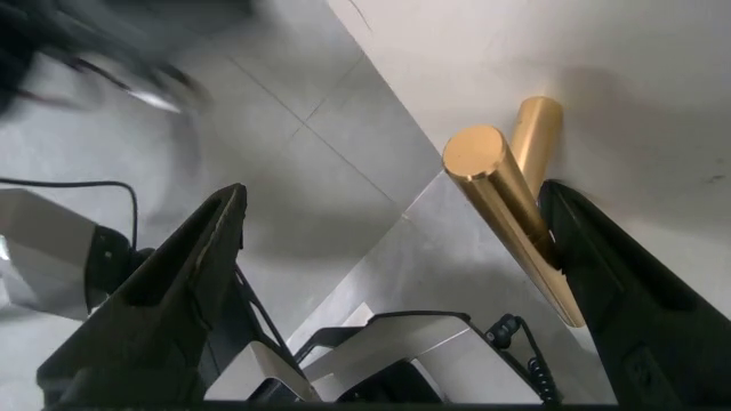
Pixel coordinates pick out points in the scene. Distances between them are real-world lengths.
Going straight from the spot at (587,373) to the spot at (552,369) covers 5.6 centimetres.
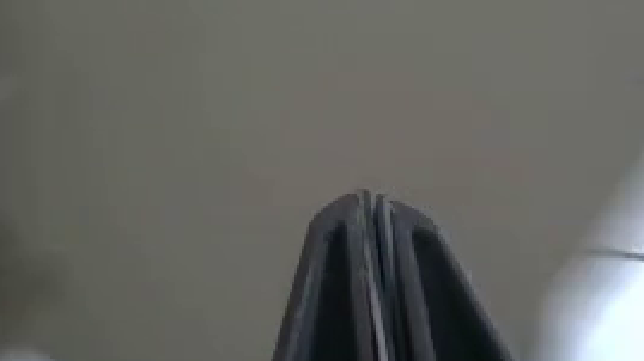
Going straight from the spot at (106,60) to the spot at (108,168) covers 8.4 centimetres.
